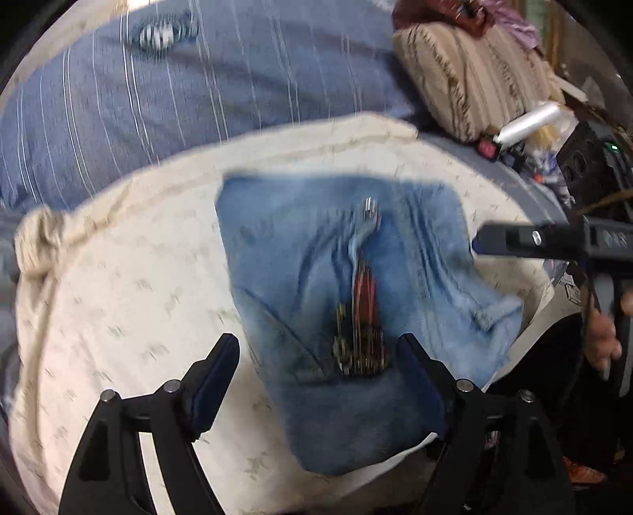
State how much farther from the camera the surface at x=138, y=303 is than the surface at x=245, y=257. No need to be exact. approx. 0.03 m
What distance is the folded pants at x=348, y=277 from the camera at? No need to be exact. approx. 0.15 m
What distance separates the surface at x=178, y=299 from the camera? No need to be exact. approx. 0.20 m
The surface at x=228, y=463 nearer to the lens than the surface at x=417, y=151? yes
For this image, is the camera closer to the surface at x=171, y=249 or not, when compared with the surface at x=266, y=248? no
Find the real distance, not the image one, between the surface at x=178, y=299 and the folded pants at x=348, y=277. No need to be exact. approx. 0.16 m
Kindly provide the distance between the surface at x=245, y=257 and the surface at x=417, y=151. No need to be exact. approx. 0.38 m
